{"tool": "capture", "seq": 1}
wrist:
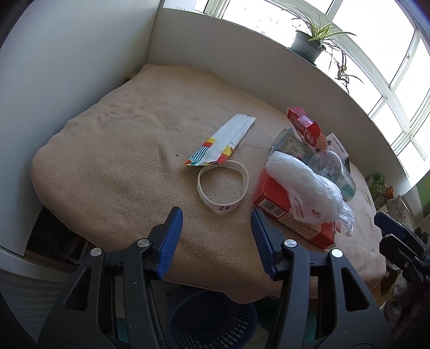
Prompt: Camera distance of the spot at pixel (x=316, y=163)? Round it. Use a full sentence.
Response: The distance from the camera to the spot at pixel (x=316, y=163) is 20 cm.

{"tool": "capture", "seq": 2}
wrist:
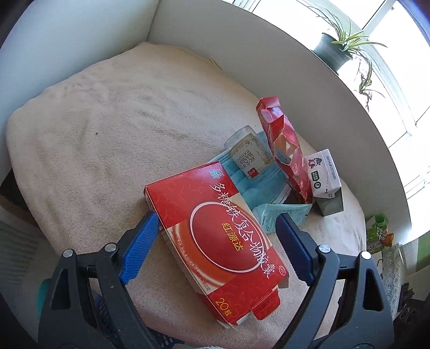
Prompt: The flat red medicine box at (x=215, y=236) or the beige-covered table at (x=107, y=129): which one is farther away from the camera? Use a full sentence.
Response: Depth comparison of the flat red medicine box at (x=215, y=236) and the beige-covered table at (x=107, y=129): the farther is the beige-covered table.

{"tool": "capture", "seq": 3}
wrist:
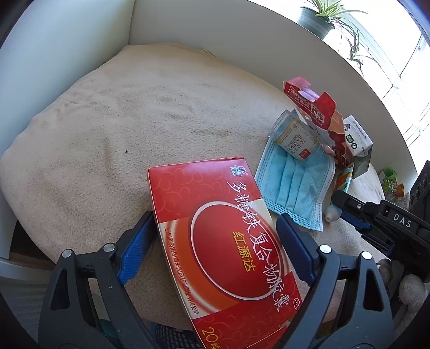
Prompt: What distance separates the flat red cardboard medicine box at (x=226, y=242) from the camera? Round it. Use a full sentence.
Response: The distance between the lens and the flat red cardboard medicine box at (x=226, y=242) is 9 cm.

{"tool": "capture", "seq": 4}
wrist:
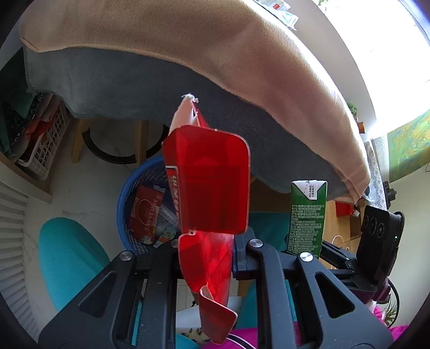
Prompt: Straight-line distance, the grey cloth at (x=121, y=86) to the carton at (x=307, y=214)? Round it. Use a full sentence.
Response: The grey cloth at (x=121, y=86) and the carton at (x=307, y=214) are 26 cm apart.

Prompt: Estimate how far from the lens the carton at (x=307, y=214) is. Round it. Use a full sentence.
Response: The carton at (x=307, y=214) has a depth from the camera of 15 cm.

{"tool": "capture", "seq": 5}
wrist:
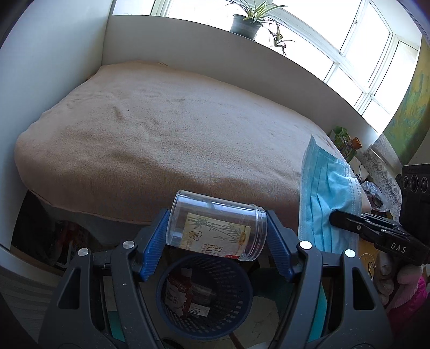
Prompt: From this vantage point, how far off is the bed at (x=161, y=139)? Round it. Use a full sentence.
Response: In camera coordinates, the bed at (x=161, y=139) has a depth of 20 cm.

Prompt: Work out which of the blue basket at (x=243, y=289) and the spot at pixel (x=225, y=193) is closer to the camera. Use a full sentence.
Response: The blue basket at (x=243, y=289) and the spot at pixel (x=225, y=193) differ in depth, and the closer of them is the spot at pixel (x=225, y=193).

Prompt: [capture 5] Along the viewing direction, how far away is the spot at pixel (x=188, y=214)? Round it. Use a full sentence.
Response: As far as I can tell, the spot at pixel (x=188, y=214) is 10 cm from the camera.

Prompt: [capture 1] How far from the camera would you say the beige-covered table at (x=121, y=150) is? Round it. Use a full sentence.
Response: Relative to the camera, the beige-covered table at (x=121, y=150) sits at a depth of 19 cm.

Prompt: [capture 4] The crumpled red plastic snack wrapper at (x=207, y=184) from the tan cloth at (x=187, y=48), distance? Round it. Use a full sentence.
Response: The distance from the crumpled red plastic snack wrapper at (x=207, y=184) to the tan cloth at (x=187, y=48) is 13 cm.

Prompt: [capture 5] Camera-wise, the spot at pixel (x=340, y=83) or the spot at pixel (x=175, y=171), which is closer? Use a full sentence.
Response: When the spot at pixel (x=340, y=83) and the spot at pixel (x=175, y=171) are compared by distance to the camera, the closer is the spot at pixel (x=175, y=171).

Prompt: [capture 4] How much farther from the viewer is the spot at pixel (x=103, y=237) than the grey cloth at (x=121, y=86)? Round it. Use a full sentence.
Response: Behind the grey cloth at (x=121, y=86), at a greater camera distance, sits the spot at pixel (x=103, y=237), by 33 cm.

